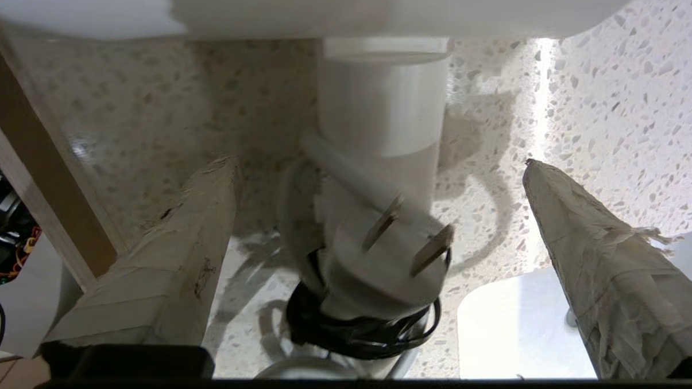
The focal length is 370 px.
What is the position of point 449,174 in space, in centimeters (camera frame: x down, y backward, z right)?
(-0.8, -15.9, 4.4)

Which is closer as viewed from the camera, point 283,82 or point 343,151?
point 343,151

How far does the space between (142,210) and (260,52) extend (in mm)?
76

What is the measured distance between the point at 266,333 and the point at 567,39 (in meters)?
0.184

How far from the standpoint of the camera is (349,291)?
0.102 m

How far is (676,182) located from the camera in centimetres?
18.1

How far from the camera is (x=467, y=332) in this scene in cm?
20.8

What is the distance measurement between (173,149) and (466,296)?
15.4 centimetres

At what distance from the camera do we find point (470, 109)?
0.483ft

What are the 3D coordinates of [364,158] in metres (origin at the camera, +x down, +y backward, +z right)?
(-0.011, -0.109, 0.005)

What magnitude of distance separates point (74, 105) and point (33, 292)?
0.909 metres

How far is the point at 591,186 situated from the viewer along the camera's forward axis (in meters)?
0.174

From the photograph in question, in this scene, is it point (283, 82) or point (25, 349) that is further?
point (25, 349)

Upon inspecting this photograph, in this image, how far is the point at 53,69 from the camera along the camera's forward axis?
4.76 inches

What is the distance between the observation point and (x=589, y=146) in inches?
6.44

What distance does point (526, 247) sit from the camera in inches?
7.25

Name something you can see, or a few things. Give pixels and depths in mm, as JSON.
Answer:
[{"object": "plug", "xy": [383, 255], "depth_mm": 99}]

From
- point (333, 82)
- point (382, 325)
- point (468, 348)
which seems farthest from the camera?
point (468, 348)
